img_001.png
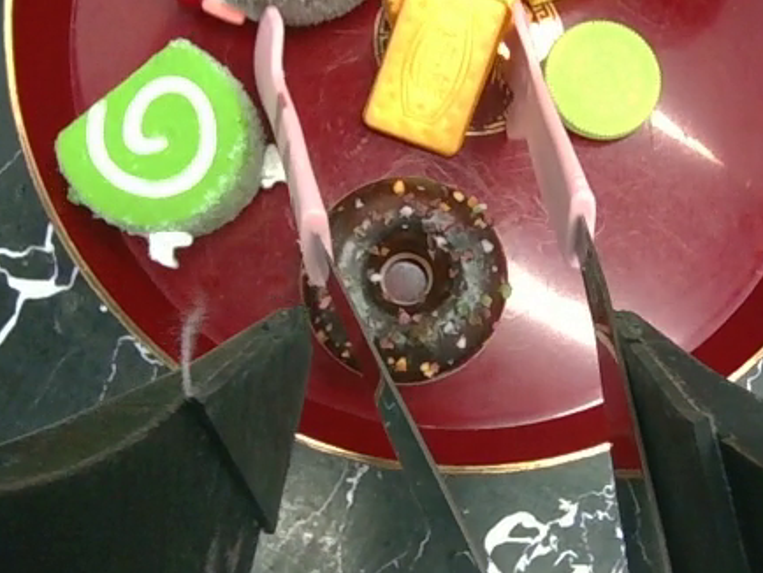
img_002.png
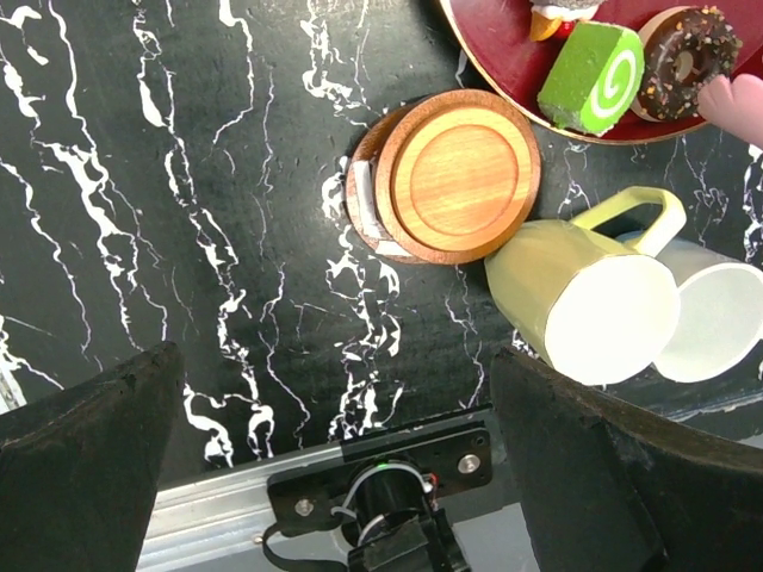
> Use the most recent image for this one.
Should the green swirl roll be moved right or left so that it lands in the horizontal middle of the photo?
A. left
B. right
A. left
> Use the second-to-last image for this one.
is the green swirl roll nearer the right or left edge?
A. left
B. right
A. left
